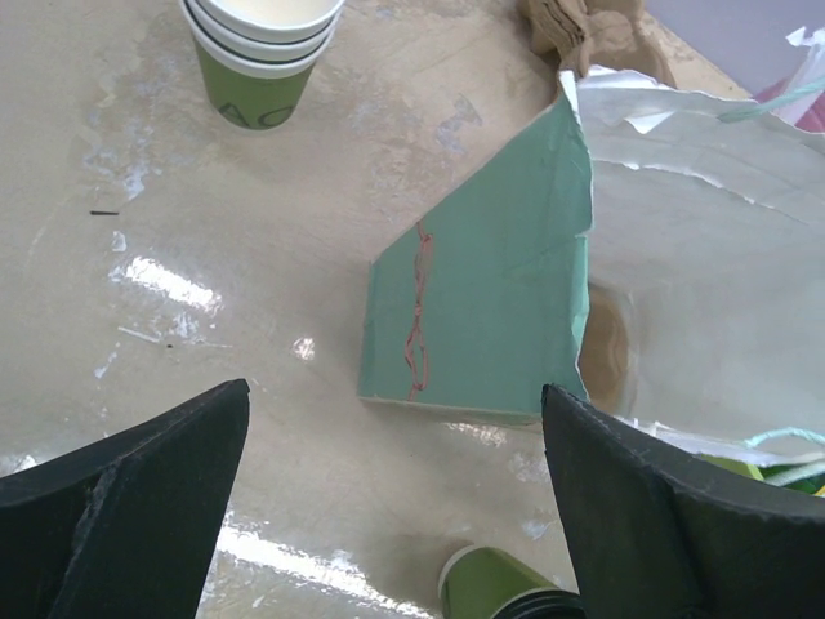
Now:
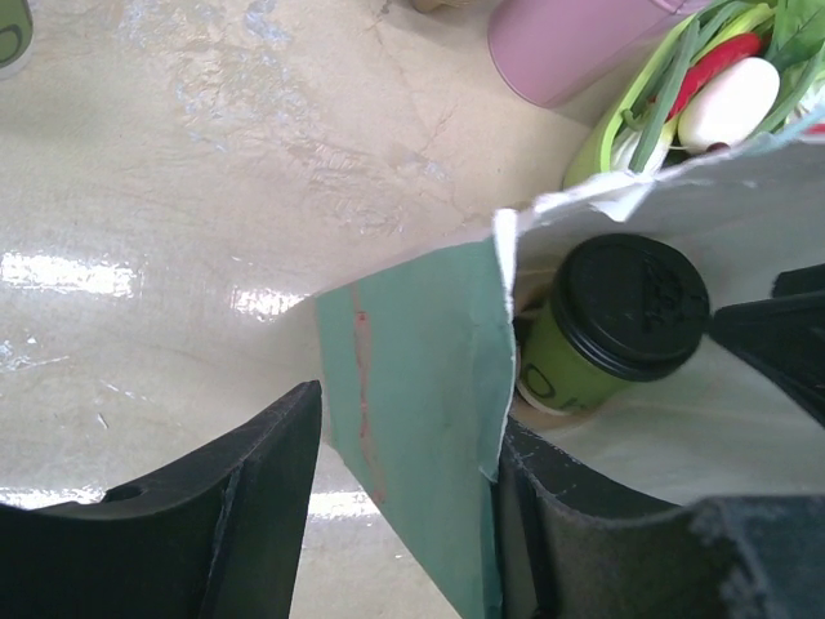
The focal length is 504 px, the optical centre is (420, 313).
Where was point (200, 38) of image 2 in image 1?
[400, 137]
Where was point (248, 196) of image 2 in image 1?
hidden
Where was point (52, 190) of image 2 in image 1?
[264, 219]
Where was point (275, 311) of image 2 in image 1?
hidden
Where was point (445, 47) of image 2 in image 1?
hidden
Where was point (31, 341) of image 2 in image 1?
[212, 326]
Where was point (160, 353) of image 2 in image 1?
[298, 365]
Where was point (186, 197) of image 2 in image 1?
[354, 250]
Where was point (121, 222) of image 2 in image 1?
[303, 256]
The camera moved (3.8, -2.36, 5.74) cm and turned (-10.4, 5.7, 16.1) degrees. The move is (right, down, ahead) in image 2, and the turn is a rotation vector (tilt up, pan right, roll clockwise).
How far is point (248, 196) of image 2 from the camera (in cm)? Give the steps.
Match in image 1: hidden, so can't triangulate
Depth ~ 33.5 cm
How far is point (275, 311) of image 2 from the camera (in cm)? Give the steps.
Match in image 1: hidden, so can't triangulate
Depth ~ 33.6 cm
